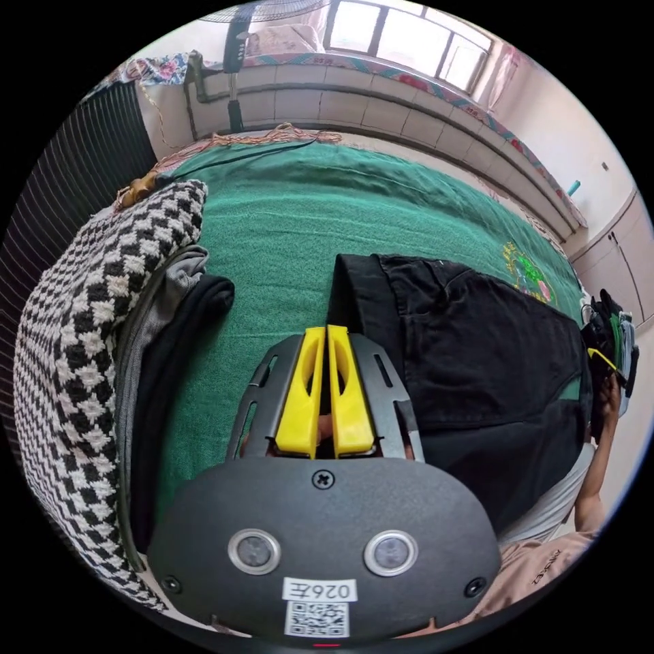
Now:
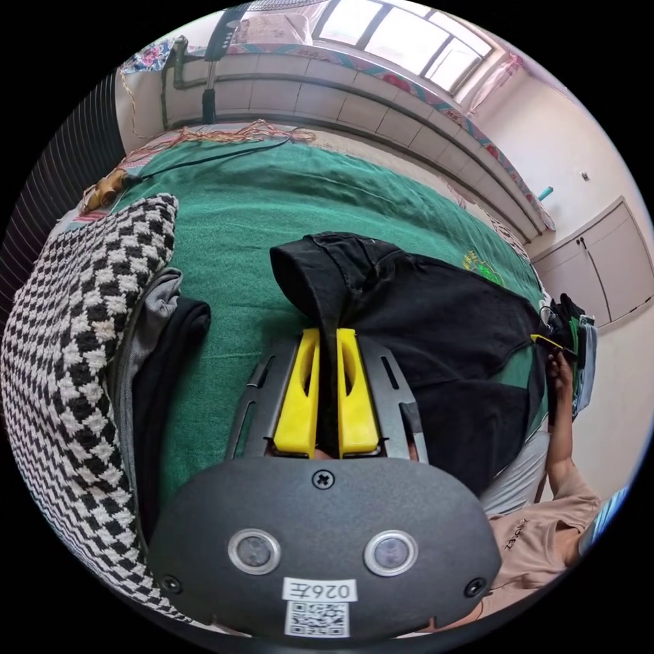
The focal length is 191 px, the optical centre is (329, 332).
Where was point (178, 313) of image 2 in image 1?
[200, 286]
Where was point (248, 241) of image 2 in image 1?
[277, 226]
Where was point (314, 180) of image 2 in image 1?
[343, 172]
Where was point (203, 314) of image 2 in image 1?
[225, 290]
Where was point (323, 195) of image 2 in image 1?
[354, 187]
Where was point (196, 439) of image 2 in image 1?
[204, 422]
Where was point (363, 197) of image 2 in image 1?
[394, 187]
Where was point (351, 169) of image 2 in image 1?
[379, 162]
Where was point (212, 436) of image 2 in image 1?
[221, 421]
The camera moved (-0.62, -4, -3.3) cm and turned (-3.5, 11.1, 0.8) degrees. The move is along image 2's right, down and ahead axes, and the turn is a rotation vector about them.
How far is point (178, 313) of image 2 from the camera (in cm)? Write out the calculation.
Match in image 1: (200, 286)
Lens distortion: too large to triangulate
Depth: about 19.2 cm
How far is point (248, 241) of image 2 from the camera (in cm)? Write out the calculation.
Match in image 1: (277, 226)
Lens distortion: too large to triangulate
Depth: about 29.5 cm
